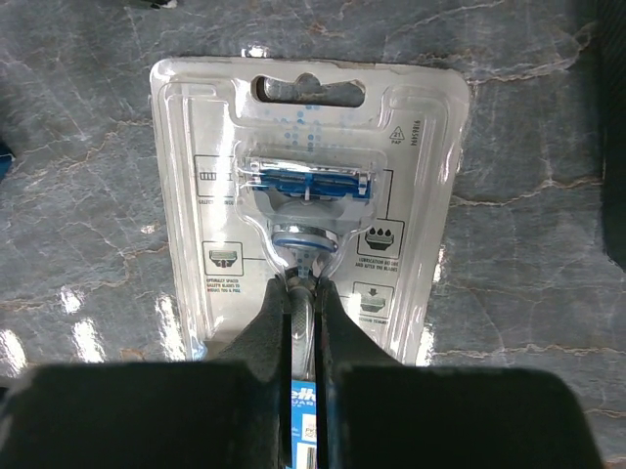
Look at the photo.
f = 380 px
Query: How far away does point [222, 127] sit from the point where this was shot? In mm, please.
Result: Roughly 132 mm
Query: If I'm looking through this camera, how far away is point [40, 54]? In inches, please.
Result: Roughly 5.5 in
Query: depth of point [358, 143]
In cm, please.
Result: Roughly 12.7 cm
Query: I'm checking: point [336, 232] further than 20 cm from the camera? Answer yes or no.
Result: No
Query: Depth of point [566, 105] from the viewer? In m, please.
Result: Roughly 0.112 m
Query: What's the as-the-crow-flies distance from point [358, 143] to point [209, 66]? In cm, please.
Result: Roughly 5.6 cm
